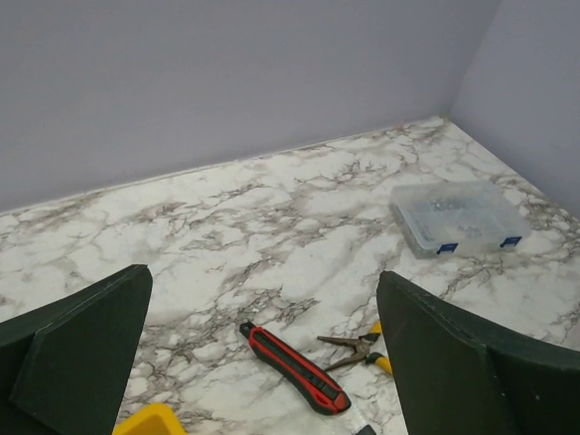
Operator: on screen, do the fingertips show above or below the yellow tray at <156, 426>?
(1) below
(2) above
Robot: 2
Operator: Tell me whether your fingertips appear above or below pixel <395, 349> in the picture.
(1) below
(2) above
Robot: 2
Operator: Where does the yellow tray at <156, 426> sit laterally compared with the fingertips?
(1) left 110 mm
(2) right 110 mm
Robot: 1
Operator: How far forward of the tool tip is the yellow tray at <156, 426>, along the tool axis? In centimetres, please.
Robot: 1.4 cm
